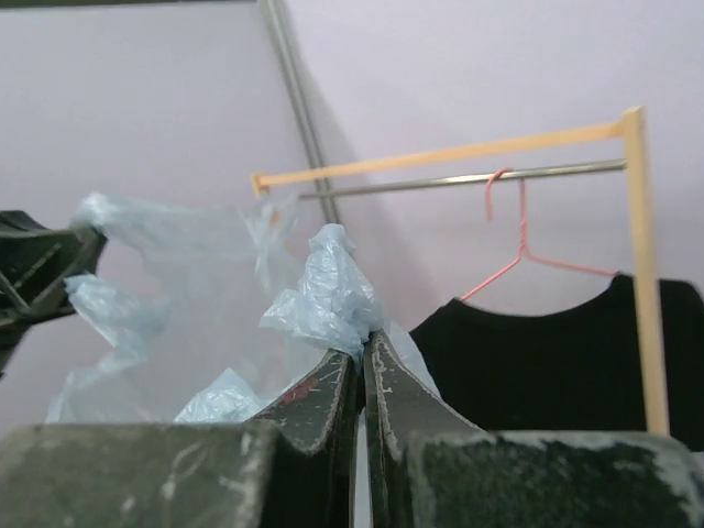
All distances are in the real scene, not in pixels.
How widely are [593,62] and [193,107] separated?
732 mm

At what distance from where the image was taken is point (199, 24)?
3.169 feet

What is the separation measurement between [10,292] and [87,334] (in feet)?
1.60

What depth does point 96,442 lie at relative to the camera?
0.03 m

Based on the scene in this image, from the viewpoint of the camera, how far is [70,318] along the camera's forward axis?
792mm

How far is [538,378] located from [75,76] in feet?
2.89

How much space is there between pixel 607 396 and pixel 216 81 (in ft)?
2.99

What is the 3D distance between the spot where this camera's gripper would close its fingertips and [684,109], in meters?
0.65

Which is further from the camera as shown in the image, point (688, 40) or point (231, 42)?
point (231, 42)

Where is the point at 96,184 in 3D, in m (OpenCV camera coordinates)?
(-0.454, -0.142, 0.865)

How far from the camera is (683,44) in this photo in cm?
56.4

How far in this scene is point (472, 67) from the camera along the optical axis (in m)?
0.77

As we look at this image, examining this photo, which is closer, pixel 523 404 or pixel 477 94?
pixel 523 404

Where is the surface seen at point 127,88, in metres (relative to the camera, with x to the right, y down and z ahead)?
(-0.411, -0.322, 0.889)

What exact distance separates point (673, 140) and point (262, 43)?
0.84 meters

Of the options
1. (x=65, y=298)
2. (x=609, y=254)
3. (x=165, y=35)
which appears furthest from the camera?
(x=165, y=35)

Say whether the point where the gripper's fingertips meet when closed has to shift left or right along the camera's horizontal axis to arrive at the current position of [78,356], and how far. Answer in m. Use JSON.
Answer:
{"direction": "left", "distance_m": 0.455}

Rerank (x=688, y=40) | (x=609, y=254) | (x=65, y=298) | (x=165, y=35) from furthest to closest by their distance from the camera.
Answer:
(x=165, y=35)
(x=609, y=254)
(x=688, y=40)
(x=65, y=298)

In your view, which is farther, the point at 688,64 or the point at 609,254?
the point at 609,254

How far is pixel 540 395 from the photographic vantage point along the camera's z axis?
1.878 ft

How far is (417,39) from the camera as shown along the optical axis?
82.8 cm

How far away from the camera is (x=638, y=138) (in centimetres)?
38.6

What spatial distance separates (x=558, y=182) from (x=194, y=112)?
705 millimetres

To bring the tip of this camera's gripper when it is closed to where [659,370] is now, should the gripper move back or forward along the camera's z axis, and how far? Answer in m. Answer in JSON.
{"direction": "forward", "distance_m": 0.303}

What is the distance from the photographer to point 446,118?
0.84 meters

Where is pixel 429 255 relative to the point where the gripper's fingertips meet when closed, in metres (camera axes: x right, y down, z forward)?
(0.159, -0.039, 0.840)

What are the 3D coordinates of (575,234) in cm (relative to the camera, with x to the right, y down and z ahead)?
(36.0, -4.7, 74.4)
